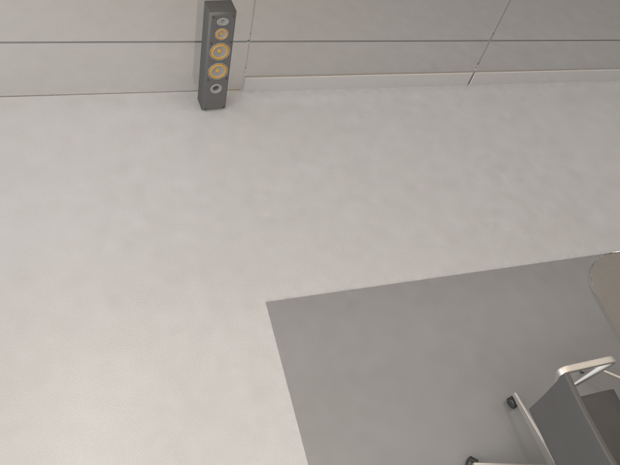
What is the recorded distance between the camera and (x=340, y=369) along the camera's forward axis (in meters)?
2.98

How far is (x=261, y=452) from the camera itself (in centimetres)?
268

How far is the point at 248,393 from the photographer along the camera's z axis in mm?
2827

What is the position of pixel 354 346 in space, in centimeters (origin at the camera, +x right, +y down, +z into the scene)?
(22, 57, 307)

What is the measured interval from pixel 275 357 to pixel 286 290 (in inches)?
15.1

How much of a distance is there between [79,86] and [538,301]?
295 cm

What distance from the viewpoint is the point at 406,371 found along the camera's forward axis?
3045 mm

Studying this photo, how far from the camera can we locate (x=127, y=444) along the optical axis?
2592mm

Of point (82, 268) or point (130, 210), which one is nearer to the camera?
point (82, 268)

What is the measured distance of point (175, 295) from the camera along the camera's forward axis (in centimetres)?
305

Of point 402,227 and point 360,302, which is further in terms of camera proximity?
point 402,227

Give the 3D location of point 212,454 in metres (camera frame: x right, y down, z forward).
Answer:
(-0.41, 0.94, 2.63)

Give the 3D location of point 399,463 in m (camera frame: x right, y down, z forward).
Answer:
(0.40, 1.03, 2.76)

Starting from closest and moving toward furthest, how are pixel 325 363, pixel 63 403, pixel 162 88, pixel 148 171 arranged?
pixel 63 403, pixel 325 363, pixel 148 171, pixel 162 88

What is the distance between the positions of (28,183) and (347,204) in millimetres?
1752

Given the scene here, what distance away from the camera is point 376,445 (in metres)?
2.79

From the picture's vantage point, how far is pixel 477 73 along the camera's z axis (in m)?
4.50

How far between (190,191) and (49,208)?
0.73m

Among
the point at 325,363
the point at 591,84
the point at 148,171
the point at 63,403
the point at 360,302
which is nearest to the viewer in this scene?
the point at 63,403

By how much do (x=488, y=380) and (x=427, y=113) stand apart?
1.96m

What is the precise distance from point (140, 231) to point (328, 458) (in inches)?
58.4

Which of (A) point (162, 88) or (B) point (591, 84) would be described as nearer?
(A) point (162, 88)

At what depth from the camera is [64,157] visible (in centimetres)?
342
